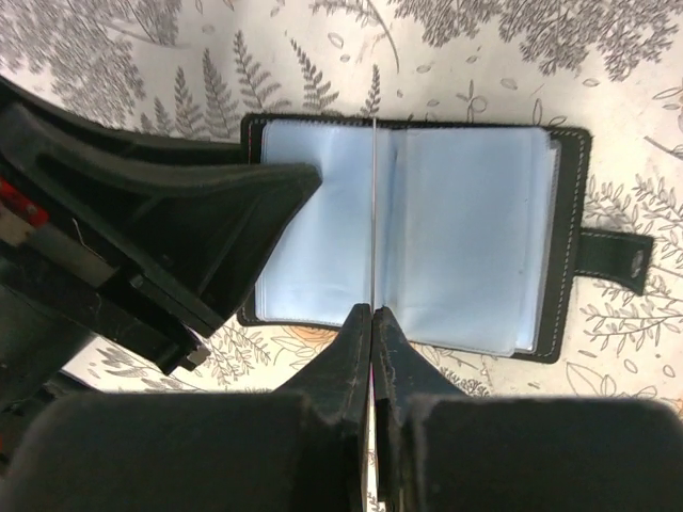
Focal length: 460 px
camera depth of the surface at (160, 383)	27.7cm
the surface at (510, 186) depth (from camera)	18.9cm
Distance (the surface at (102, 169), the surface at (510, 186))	14.8cm
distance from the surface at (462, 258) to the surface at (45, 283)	15.1cm
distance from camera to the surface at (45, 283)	12.8cm
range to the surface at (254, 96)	23.1cm
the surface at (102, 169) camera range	12.9cm
